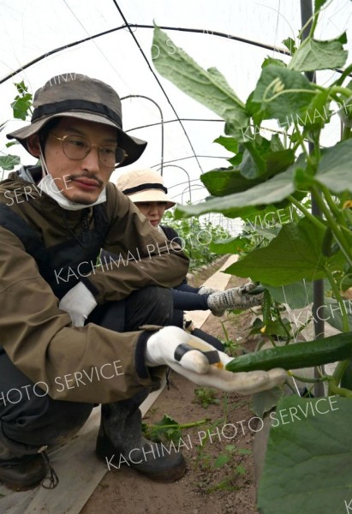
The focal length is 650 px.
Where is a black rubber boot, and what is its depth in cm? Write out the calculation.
Pixel: (134, 445)
Opposite edges: (101, 415), (176, 480)
Size in the image = √((176 - 101)² + (480 - 415)²) = 99 px
True size ≈ 25.0 cm
Distance from the camera = focal length · true size / size in the image = 650 · 25.0 / 99 = 164.1 cm
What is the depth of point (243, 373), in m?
1.08
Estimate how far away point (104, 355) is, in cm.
127.3
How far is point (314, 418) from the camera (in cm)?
103.9
